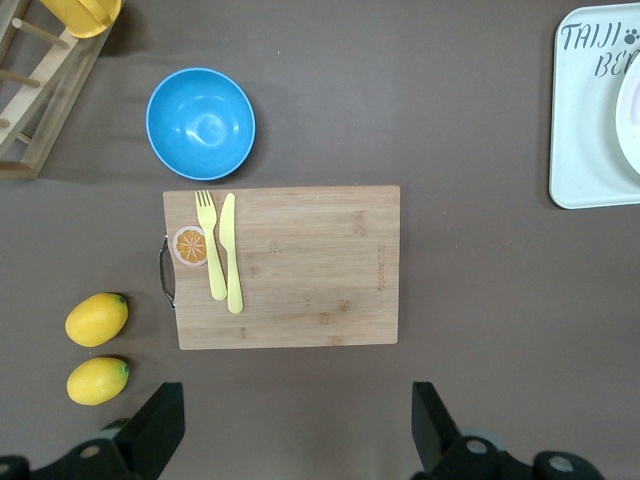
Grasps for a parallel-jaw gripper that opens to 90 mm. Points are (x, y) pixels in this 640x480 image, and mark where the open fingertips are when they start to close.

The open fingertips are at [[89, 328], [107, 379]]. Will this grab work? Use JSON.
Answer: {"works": false, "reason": "finger_hits_object"}

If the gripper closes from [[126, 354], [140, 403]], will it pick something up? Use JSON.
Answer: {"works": false, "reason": "misses"}

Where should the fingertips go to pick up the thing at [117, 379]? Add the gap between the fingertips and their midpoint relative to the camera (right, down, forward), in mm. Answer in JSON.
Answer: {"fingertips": [[77, 358], [124, 397]], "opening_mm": 88, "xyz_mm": [-327, 197, 565]}

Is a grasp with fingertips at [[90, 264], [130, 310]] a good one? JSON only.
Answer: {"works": false, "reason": "slips"}

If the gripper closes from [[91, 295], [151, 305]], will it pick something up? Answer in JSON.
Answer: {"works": false, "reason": "slips"}

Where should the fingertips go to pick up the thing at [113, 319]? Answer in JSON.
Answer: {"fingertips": [[81, 294], [121, 339]]}

